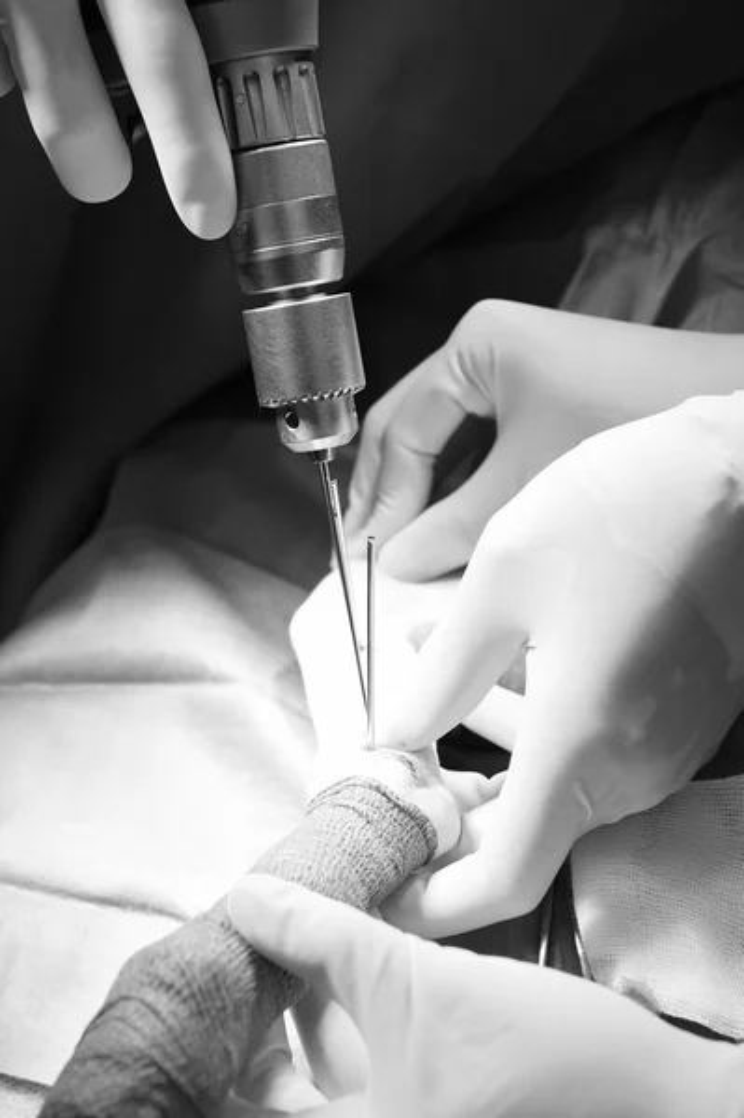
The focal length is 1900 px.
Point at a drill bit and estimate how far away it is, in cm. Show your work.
Location: (342, 561)
Edge pixels: (323, 459), (366, 707)
Apparent size = sqrt((366 - 323)**2 + (707 - 459)**2) = 252 px
Actual size ~ 7.5 cm
Distance from the camera = focal length * actual size / apparent size = 1900 * 7.5 / 252 = 56.5 cm
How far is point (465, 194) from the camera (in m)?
0.739
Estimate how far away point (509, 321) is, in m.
0.651
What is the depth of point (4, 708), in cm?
64.0
